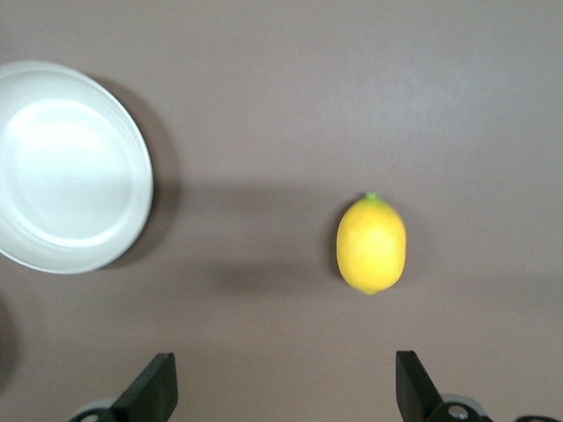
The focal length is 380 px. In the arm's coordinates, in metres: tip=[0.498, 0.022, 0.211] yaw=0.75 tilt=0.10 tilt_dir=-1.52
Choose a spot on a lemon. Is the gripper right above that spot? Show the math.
Lemon: pixel (372, 229)
Where the gripper would land: (312, 238)
Offset right in the image ≈ 0.054 m
Offset up in the image ≈ 0.022 m
Image right, in the arm's axes = (cos(yaw), sin(yaw)) = (cos(0.75), sin(0.75)) = (0.732, 0.682)
Image up, in the arm's axes = (-sin(yaw), cos(yaw)) = (-0.682, 0.732)
Move = offset right × image right + offset up × image up = 0.054 × (0.732, 0.682) + 0.022 × (-0.682, 0.732) = (0.025, 0.053) m
Goal = tip + move = (0.498, 0.022) + (0.025, 0.053) = (0.523, 0.075) m
Length of the move = √(0.025² + 0.053²) = 0.059 m
Lined up (within 0.02 m)? 0.059 ≥ 0.02, so no
